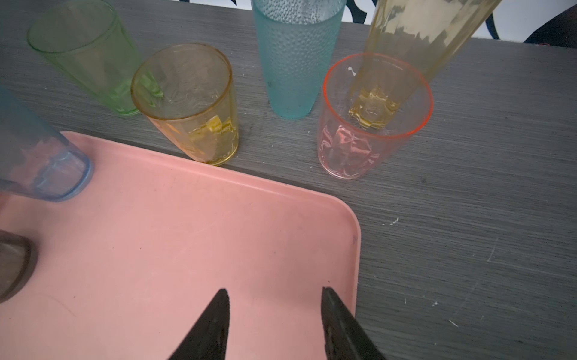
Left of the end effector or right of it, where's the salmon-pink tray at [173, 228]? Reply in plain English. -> Compared with the jaws, the salmon-pink tray at [173, 228] is off to the left.
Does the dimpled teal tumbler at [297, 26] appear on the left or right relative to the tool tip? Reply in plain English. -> With respect to the fingers, the dimpled teal tumbler at [297, 26] is located on the right.
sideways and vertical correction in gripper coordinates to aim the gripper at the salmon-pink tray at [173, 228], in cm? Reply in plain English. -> Aligning the claw with the salmon-pink tray at [173, 228] in the gripper frame takes 10.5 centimetres to the left and 4.7 centimetres down.
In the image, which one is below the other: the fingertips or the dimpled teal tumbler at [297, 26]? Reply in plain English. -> In the image, the fingertips are below the dimpled teal tumbler at [297, 26].
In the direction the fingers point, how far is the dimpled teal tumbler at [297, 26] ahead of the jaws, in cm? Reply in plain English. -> Depth-wise, along the approach, the dimpled teal tumbler at [297, 26] lies in front of the fingers by 13.0 centimetres.
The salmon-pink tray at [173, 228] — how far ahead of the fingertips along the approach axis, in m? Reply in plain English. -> In the pointing direction, the distance still to close between the jaws and the salmon-pink tray at [173, 228] is 0.106 metres.
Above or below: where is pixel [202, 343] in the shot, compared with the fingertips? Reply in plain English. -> In the shot, pixel [202, 343] is below the fingertips.
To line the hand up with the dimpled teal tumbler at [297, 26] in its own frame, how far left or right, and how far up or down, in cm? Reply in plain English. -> The alignment correction needed for the dimpled teal tumbler at [297, 26] in gripper coordinates is 1.9 centimetres to the right and 11.8 centimetres up.
